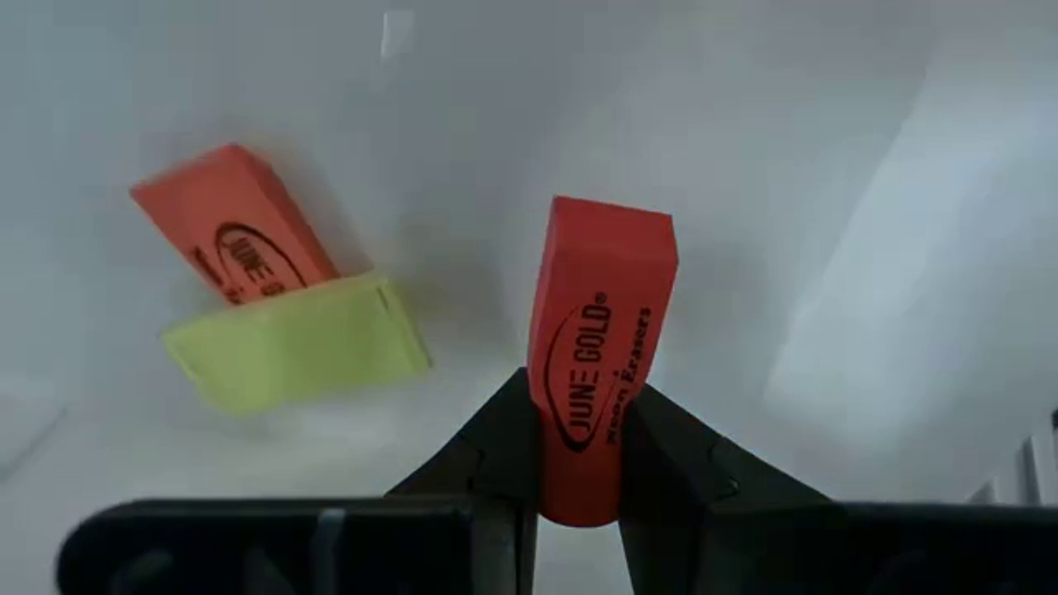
Of the yellow eraser at (298, 344) and the red eraser at (597, 357), nearest the camera position is the red eraser.
A ruler laid along the yellow eraser at (298, 344) would read about 1.8 in.
The red eraser at (597, 357) and the yellow eraser at (298, 344) sit about 2.3 in from each other.
